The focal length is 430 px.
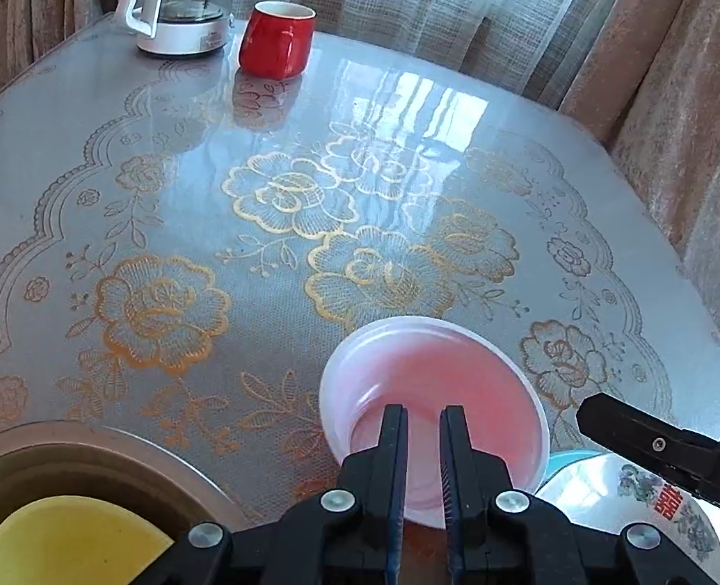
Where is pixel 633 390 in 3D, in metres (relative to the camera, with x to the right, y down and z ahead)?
(0.237, 0.086, 0.312)

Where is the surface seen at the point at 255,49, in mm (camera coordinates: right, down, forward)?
(-135, -292, 449)

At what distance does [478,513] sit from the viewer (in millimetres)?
71

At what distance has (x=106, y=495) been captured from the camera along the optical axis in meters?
0.147

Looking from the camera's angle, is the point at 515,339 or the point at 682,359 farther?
the point at 682,359

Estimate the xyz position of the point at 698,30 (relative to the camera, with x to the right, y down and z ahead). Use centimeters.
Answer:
(68.6, -57.5, 56.0)

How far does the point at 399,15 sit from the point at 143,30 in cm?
63.3

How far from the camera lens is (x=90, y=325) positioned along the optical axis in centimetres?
22.6

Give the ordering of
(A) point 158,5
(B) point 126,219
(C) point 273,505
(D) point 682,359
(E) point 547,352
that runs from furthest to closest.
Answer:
(A) point 158,5 > (D) point 682,359 > (E) point 547,352 > (B) point 126,219 > (C) point 273,505

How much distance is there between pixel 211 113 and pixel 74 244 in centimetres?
21.6

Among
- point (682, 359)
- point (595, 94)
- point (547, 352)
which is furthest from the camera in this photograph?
point (595, 94)

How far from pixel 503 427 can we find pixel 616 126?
98.5 centimetres

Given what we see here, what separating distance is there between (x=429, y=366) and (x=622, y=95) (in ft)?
3.184

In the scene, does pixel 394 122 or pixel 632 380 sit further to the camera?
pixel 394 122

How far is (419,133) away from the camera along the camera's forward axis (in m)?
0.489

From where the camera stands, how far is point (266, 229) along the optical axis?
317 millimetres

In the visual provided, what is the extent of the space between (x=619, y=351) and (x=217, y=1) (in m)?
0.644

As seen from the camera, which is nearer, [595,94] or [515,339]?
[515,339]

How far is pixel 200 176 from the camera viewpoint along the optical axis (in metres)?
0.336

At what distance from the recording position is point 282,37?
17.05 inches

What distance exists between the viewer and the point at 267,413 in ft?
0.745

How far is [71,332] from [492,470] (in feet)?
0.812

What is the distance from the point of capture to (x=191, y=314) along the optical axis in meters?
0.253
